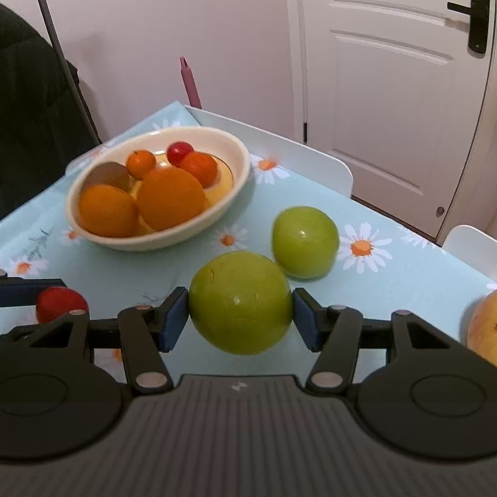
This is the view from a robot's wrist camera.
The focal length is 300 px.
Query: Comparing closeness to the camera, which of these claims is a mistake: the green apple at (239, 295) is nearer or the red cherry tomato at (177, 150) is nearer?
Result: the red cherry tomato is nearer
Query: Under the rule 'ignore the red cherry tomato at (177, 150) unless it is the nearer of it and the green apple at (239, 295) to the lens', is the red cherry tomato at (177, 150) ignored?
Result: yes
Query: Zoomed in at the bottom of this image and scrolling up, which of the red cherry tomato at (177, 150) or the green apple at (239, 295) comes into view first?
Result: the green apple
